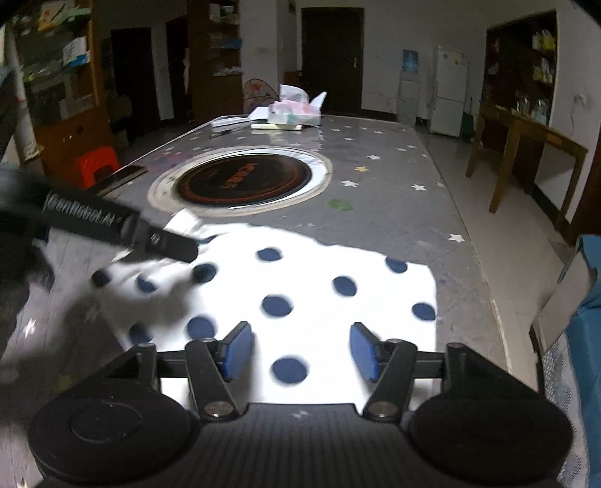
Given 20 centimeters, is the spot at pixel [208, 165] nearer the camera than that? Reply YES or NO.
NO
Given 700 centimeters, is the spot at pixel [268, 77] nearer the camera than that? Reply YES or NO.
YES
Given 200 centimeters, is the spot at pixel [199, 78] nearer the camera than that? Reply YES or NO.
NO
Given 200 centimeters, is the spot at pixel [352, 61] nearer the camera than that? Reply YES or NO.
NO
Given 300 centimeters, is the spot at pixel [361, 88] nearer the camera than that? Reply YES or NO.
NO
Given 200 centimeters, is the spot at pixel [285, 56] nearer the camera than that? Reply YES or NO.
NO
